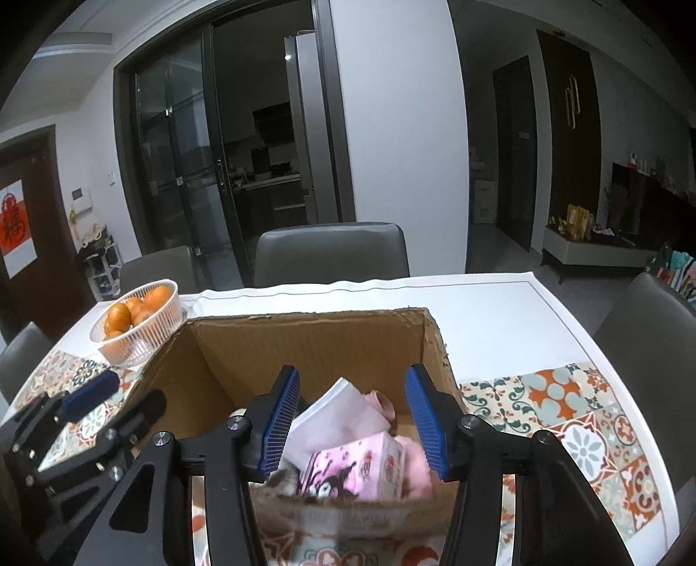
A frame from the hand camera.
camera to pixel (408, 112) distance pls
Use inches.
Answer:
I'd say 39.8 inches.
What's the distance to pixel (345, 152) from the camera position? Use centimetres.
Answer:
115.5 centimetres from the camera.
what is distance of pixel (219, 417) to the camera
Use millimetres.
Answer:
It's about 260 millimetres away.
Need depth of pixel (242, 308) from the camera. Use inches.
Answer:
21.1 inches, roughly.
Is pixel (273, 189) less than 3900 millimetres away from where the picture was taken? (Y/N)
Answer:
Y
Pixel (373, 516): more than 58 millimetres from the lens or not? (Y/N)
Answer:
Y
